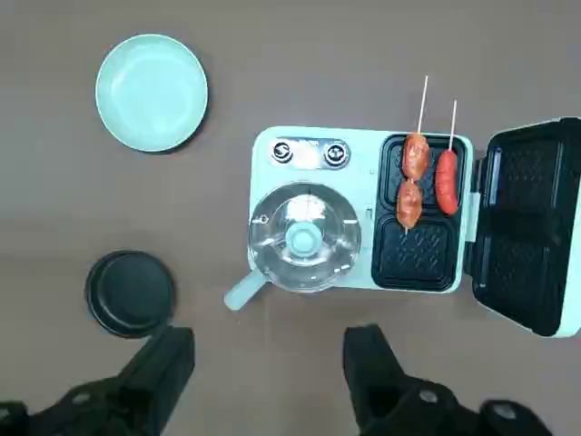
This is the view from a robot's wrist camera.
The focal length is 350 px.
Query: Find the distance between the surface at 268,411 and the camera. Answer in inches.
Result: ~26.2 inches
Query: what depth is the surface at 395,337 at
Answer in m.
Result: ~0.642 meters
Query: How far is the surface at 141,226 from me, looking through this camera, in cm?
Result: ~64.8 centimeters
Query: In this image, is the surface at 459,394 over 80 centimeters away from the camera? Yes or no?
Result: No
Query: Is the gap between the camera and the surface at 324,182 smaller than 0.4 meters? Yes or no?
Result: No
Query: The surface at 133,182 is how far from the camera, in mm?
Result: ~641 millimeters
